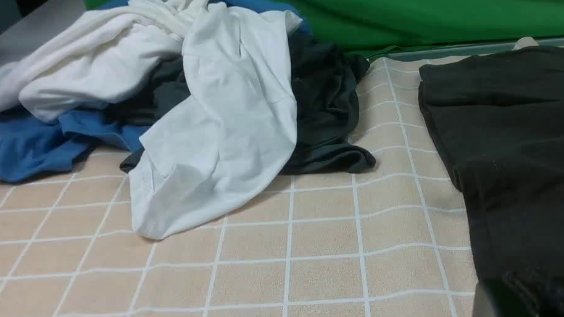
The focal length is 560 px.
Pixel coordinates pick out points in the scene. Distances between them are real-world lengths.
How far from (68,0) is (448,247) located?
0.88 metres

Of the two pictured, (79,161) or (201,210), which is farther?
(79,161)

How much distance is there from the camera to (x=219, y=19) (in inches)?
20.56

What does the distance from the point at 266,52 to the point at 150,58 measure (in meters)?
0.11

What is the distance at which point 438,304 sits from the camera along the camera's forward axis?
1.002ft

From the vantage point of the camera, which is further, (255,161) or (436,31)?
(436,31)

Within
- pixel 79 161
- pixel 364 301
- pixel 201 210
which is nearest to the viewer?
pixel 364 301

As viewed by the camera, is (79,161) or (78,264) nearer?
(78,264)

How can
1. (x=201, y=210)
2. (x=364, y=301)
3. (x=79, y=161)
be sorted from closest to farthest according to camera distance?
(x=364, y=301) → (x=201, y=210) → (x=79, y=161)

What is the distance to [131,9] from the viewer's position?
549 millimetres

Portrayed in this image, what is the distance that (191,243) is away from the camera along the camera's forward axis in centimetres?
38.6

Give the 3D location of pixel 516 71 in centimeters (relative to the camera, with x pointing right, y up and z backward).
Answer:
(23.1, 8.6, -54.6)

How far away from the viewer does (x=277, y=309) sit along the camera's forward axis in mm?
321

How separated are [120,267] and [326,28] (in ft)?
1.23

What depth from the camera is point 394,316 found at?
304 mm

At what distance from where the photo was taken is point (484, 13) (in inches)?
24.09

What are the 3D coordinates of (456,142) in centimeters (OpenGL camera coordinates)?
(13.8, 1.3, -43.5)

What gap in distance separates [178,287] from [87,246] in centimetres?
9.0

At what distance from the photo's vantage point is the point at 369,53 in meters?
0.64

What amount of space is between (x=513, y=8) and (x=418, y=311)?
0.43m

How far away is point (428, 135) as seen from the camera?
462mm

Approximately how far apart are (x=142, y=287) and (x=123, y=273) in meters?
0.02

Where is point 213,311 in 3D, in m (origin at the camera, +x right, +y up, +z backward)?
(-0.040, -0.091, -0.328)
